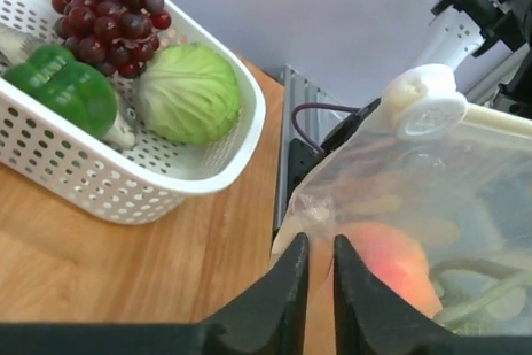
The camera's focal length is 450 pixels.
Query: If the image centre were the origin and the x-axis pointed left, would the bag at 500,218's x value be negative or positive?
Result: negative
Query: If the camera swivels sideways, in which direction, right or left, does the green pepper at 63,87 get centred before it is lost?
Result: left
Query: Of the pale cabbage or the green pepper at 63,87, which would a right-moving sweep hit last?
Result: the pale cabbage
